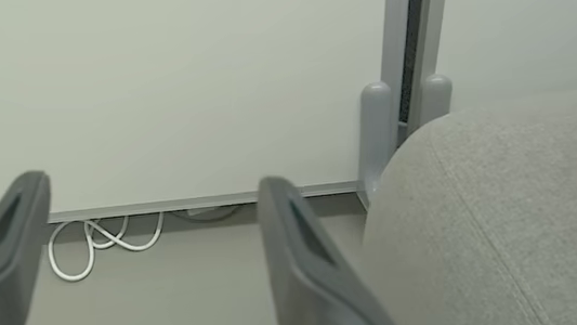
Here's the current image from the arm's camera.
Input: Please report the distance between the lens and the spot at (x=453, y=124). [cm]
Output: Approximately 48.4 cm.
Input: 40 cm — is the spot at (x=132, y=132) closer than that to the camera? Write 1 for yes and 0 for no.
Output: 0
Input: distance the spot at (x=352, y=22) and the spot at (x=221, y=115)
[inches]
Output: My estimate is 8.4 in.
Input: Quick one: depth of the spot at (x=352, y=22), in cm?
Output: The spot at (x=352, y=22) sits about 73.1 cm away.
